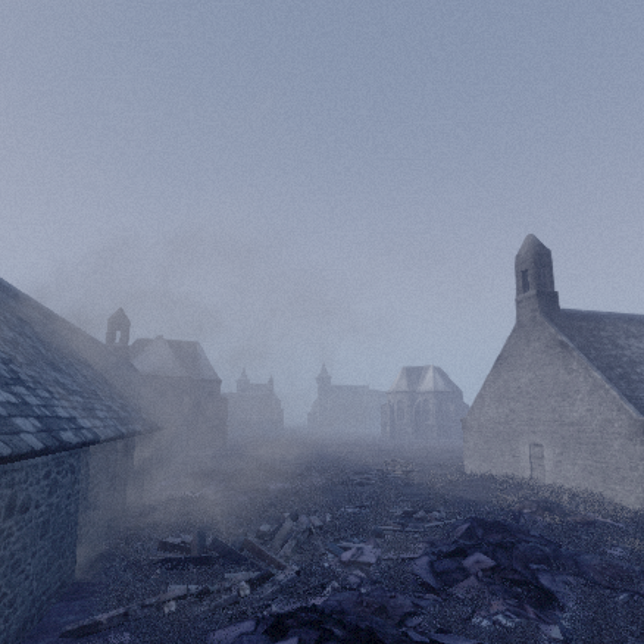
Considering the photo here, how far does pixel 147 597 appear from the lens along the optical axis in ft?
26.4

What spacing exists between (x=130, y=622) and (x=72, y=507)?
10.7 ft

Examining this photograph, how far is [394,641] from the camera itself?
5.61 metres

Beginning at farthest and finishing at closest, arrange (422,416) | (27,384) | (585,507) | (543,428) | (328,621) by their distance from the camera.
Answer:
(422,416) → (543,428) → (585,507) → (27,384) → (328,621)

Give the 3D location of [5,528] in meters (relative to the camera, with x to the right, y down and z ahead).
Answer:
(-4.18, 2.76, 6.52)

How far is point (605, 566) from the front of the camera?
8855 mm

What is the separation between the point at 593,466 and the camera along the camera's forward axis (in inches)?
747

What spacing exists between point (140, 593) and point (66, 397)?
5.08 metres

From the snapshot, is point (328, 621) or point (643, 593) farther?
point (643, 593)

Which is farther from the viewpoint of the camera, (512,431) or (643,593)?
(512,431)

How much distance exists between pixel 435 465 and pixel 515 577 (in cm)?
2566

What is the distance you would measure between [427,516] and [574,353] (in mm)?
10982

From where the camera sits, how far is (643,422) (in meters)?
16.6

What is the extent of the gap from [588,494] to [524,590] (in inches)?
466

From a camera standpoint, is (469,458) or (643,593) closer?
(643,593)

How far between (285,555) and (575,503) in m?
12.6

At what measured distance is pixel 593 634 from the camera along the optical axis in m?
6.04

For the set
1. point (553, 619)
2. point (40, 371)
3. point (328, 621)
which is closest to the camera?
point (328, 621)

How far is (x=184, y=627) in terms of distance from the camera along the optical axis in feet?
22.7

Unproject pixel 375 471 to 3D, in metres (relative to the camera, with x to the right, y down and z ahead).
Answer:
(3.34, 9.11, 28.33)

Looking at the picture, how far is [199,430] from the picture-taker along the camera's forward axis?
5150cm

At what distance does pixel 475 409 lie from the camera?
92.6ft

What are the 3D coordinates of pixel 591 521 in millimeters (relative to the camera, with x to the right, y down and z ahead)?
(7913, 5848, 13229)
